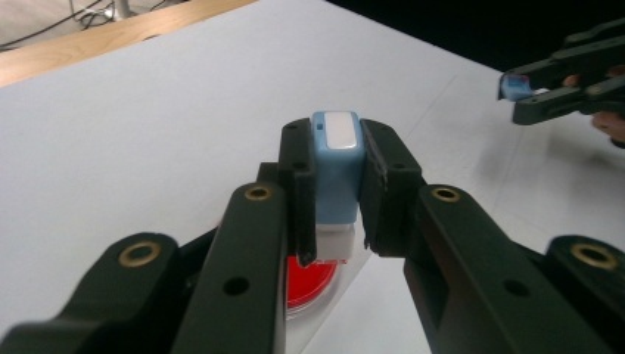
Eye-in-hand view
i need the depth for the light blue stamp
9.9 cm
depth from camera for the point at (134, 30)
39.2 cm
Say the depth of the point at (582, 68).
25.4 cm
